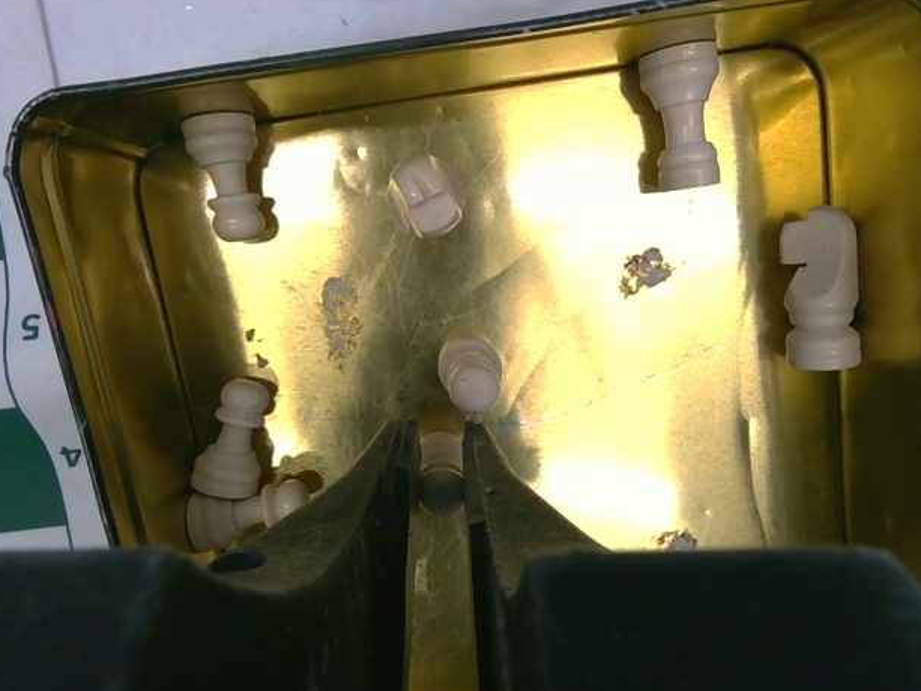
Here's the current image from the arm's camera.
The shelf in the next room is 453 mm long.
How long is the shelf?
The shelf is 453 mm long.

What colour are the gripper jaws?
The gripper jaws are black.

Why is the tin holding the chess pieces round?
The tin isn't round; it has straight sides with rounded corners.

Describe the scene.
Several pale chess pieces are scattered in a shiny metal tin with some worn spots on its base. Dark gripper jaws reach in from the bottom of the view, close to some of the pieces. Part of a green and white chessboard shows at the left.

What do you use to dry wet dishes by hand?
A tea towel.

What's the biggest dimension of the knight @ (824, 286)?
3.8 centimetres.

